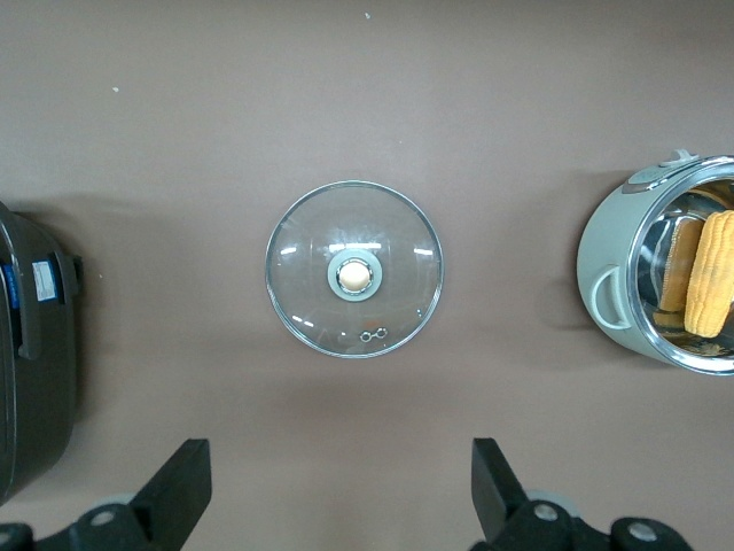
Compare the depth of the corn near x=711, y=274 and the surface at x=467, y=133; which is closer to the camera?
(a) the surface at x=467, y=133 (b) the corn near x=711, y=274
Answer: (b)
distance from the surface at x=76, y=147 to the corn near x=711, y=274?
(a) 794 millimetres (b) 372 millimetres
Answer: (a)
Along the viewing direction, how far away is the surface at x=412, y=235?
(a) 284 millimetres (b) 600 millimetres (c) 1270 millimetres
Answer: (b)
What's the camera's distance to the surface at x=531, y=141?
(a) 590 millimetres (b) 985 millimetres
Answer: (a)
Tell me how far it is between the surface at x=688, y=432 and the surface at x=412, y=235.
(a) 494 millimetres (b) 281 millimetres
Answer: (a)
